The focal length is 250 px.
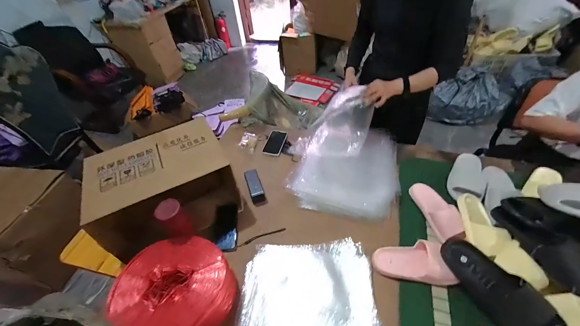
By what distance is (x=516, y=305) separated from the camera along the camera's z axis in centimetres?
57.4

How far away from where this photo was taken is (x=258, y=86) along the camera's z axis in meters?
1.421

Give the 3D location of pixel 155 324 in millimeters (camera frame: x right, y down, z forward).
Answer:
(-309, 373, 579)

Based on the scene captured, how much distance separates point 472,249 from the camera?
67.1 cm

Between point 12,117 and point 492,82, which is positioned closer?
point 12,117

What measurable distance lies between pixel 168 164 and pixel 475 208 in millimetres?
976

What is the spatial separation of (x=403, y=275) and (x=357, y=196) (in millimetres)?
272

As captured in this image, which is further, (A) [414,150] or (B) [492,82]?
(B) [492,82]

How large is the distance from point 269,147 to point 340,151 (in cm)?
36.9

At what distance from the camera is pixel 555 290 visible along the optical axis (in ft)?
2.026

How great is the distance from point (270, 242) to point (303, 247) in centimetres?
13.1

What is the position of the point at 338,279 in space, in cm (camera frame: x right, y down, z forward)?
(13.4, 32.5, 69.8)

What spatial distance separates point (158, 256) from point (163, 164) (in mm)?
265

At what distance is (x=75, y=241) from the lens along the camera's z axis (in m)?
0.866

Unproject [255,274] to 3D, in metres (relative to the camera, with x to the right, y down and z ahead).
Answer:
(-0.100, 0.327, 0.738)

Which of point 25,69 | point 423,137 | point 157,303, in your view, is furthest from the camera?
point 423,137

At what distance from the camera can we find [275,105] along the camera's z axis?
183.0 centimetres

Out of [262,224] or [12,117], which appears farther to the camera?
[12,117]

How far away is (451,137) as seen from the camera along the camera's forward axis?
2.382 meters

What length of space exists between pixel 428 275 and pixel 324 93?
2.405 metres

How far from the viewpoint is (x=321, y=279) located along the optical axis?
0.706 meters

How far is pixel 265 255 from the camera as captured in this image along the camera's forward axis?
773 millimetres

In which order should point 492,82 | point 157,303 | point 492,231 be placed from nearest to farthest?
point 157,303
point 492,231
point 492,82
